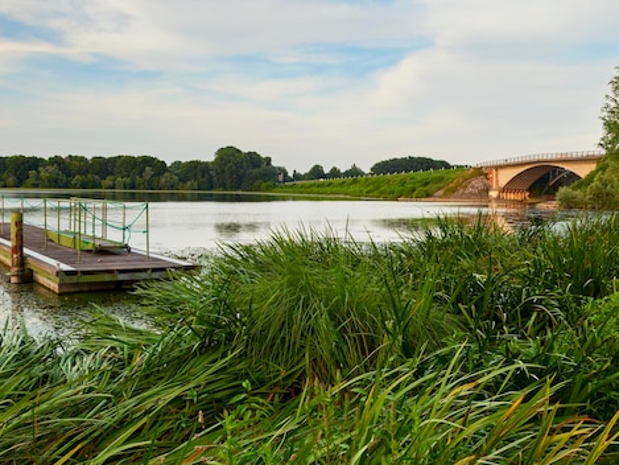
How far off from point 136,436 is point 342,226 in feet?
79.2

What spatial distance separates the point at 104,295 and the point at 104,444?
10.3m

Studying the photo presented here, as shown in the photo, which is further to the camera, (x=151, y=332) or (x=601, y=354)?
(x=151, y=332)

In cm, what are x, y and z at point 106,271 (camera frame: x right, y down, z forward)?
(-416, 80, 1338)

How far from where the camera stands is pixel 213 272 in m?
6.23

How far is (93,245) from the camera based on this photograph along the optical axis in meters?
16.0

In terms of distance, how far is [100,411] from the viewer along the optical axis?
376 centimetres

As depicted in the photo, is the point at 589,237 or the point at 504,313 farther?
the point at 589,237

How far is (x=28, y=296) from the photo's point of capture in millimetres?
12978

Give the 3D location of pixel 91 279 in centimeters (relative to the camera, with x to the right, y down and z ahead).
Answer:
(-441, 95, 1323)

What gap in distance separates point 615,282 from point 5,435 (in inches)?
184

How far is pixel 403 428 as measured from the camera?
2.78 meters

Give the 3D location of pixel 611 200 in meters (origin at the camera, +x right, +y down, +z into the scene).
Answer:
(14.60, -1.56, 32.10)

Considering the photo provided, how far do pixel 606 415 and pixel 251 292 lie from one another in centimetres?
256

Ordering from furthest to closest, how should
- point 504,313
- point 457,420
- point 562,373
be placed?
1. point 504,313
2. point 562,373
3. point 457,420

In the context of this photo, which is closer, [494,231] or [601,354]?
[601,354]

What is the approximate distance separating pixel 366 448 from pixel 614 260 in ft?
16.8

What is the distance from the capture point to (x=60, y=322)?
34.3ft

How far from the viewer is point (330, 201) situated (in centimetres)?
7025

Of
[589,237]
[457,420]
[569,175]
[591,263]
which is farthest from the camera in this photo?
[569,175]

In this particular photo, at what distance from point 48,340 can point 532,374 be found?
12.8ft

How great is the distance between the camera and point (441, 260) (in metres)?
6.06

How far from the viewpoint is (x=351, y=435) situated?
2.68 m
